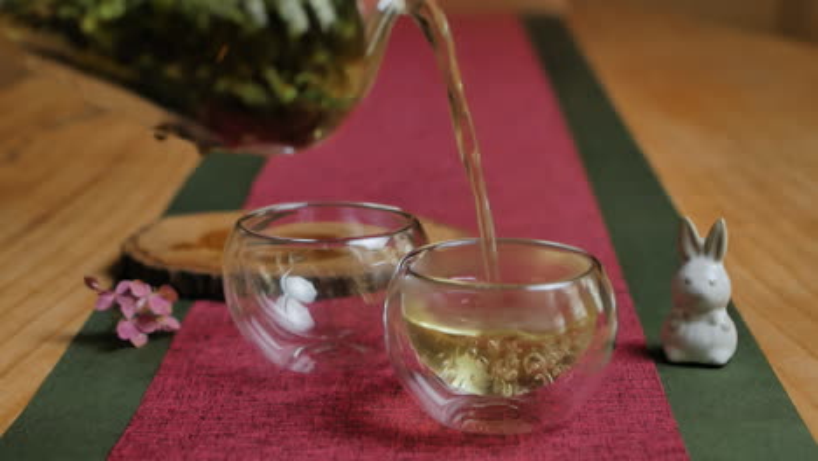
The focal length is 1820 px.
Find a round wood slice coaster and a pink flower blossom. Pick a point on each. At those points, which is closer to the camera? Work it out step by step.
Round wood slice coaster: at (208, 236), depth ≈ 73.8 cm
Pink flower blossom: at (138, 308), depth ≈ 64.9 cm
Comparison: 64.9 < 73.8
Closer to the camera: pink flower blossom
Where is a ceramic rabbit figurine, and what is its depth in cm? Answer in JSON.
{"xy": [700, 301], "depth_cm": 61.0}
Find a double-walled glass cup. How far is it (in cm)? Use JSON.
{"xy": [500, 332], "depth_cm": 54.5}
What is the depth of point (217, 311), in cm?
67.7
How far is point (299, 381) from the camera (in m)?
0.601
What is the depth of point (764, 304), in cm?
66.9
